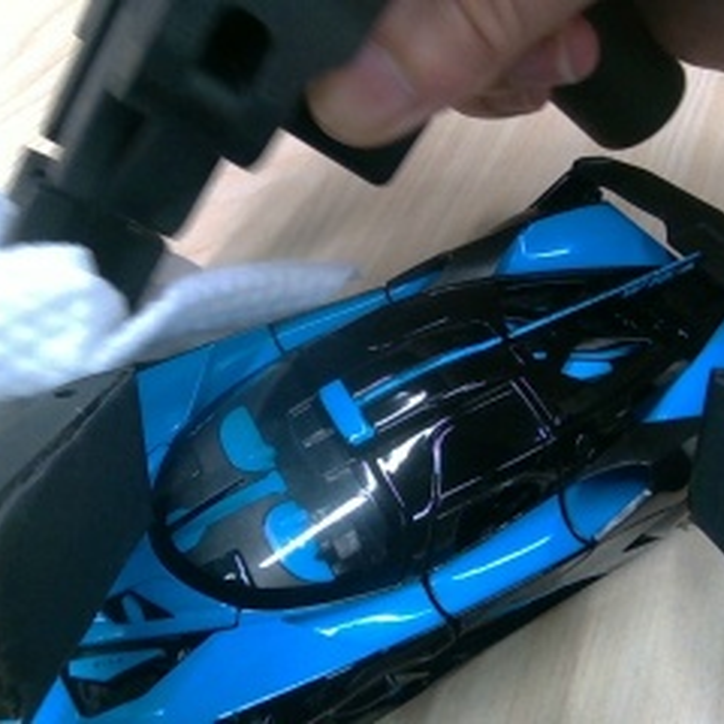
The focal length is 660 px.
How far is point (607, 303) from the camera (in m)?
0.115
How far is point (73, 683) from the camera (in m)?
0.078
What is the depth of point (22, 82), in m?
0.216
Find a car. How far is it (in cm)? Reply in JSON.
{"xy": [420, 444], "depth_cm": 9.5}
